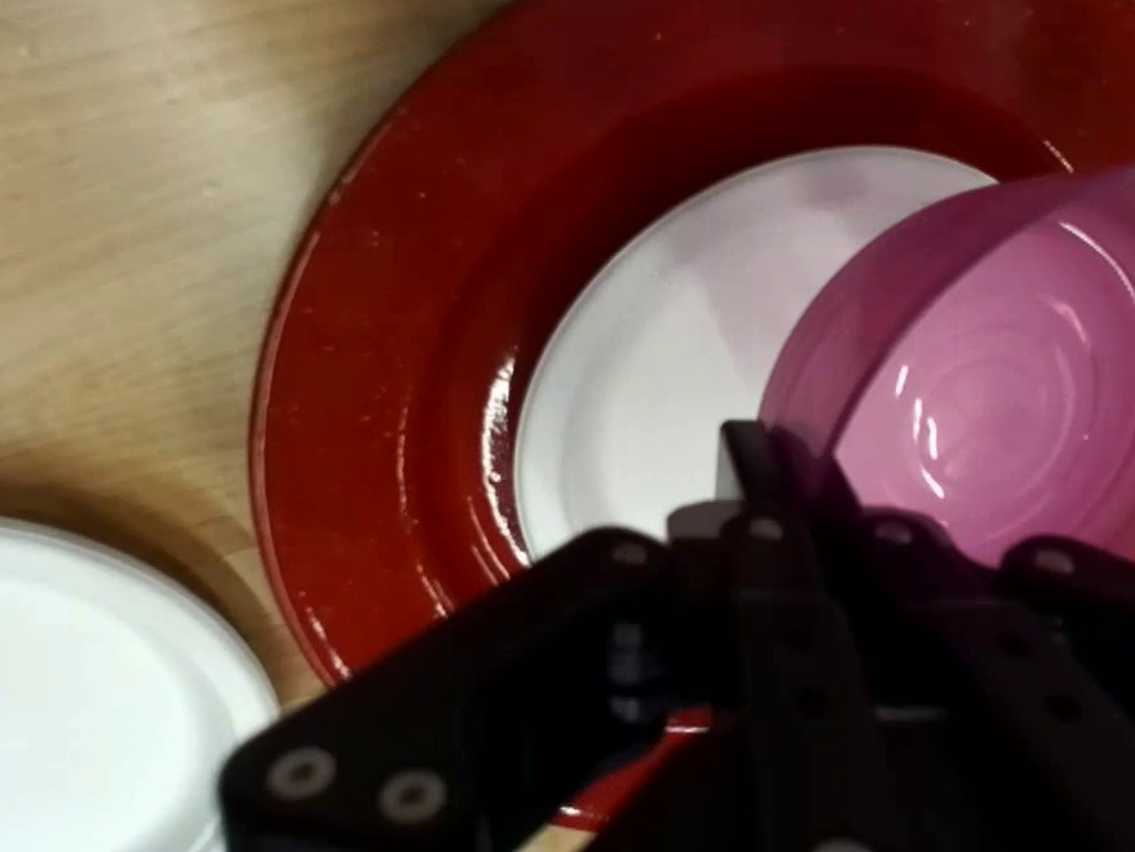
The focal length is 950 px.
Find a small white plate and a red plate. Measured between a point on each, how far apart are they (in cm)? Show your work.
Small white plate: pixel (661, 352), depth ≈ 22.6 cm
Red plate: pixel (753, 42), depth ≈ 19.5 cm
Offset in the image plane ≈ 6.5 cm
Depth offset = 22.6 − 19.5 = 3.1 cm
Straight-line distance = √(offset in the image plane² + depth offset²) = √(6.5² + 3.1²) = 7.2 cm
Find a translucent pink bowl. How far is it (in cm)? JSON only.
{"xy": [1108, 362], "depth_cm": 18.8}
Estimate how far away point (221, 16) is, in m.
0.188
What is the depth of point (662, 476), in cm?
24.3
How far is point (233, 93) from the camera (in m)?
0.195
